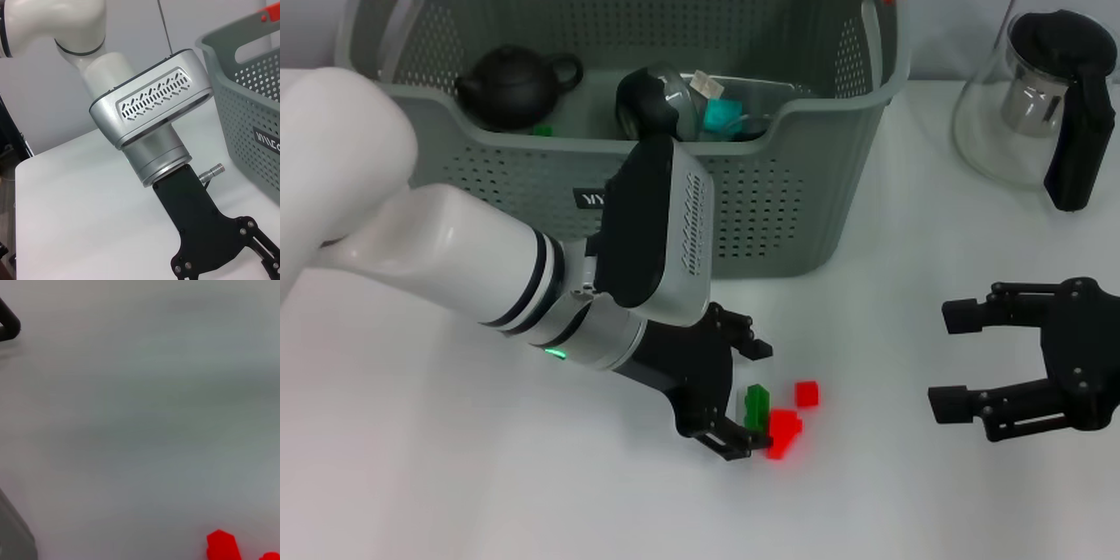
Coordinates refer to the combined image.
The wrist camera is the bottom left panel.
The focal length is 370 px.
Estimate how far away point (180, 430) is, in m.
0.277
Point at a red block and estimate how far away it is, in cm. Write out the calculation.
Location: (222, 546)
Edge pixels: (207, 544), (236, 544)
Apparent span = 236 - 207 = 29 px
Physical span: about 1.6 cm
Distance from the camera = focal length * physical span / apparent span = 370 * 1.6 / 29 = 20.4 cm
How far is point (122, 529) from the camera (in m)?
0.230
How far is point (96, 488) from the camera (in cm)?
25.3
